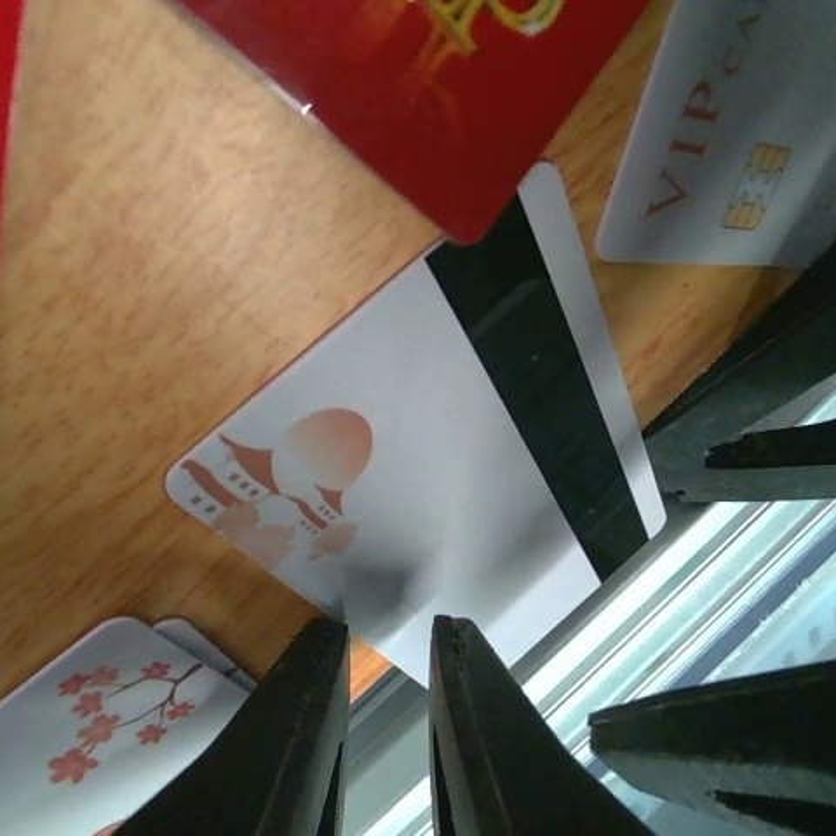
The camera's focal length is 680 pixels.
If a person has spotted the red card located at 450,94, is looking leftward in the picture the right advice for finding the white credit card located at 770,100?
=> no
If one person said the red card located at 450,94 is left of the white credit card located at 770,100 and another said the white credit card located at 770,100 is left of the red card located at 450,94, which claim would be wrong, the first claim or the second claim?
=> the second claim
